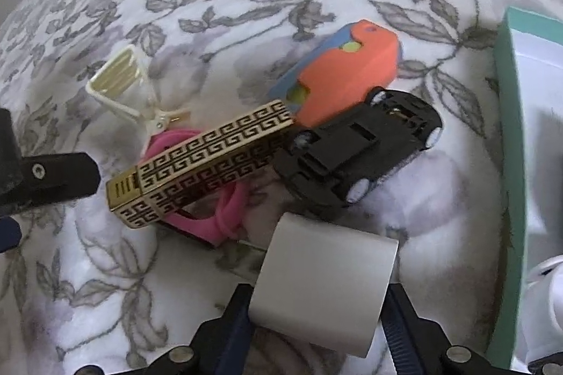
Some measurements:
With a gradient filter shading the lower part of the frame, which of the white charger block at pixel (324,276) or the black toy car receives heavier shading?
the white charger block
Which way in the image would the orange-and-blue toy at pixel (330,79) need to slide to cover the gold patterned bar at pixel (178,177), right or left?
left
Should the operator aim the camera further right or left to frame the gold patterned bar in the middle?
left
Cutting away the image from the top down, is the black toy car gone before the white charger block at pixel (324,276)?
yes
